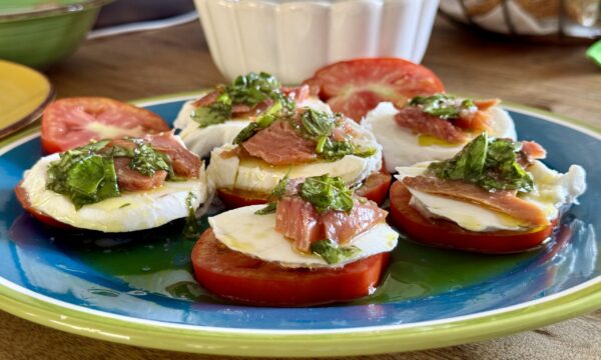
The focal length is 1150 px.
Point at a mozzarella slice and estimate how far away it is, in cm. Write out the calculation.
Location: (490, 219)
Endpoints: (412, 205), (584, 189)
Apparent span = sqrt((584 - 412)^2 + (205 - 189)^2) = 173 px
Real span: about 7.0 cm
Depth = focal length * real span / apparent span = 1150 * 7.0 / 173 = 46.5 cm
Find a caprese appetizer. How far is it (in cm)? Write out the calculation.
Location: (295, 247)
Endpoints: (193, 263), (394, 231)
Apparent span = sqrt((394 - 193)^2 + (263 - 231)^2) = 204 px
Real span: about 7.5 cm
Depth = focal length * real span / apparent span = 1150 * 7.5 / 204 = 42.3 cm
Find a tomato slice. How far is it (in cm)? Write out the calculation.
Location: (278, 279)
Endpoints: (194, 269), (375, 285)
Apparent span = sqrt((375 - 194)^2 + (285 - 269)^2) = 182 px
Real span: about 6.7 cm
Depth = focal length * real span / apparent span = 1150 * 6.7 / 182 = 42.3 cm
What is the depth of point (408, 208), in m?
0.485
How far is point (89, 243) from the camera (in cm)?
47.4
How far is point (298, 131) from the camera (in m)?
0.503
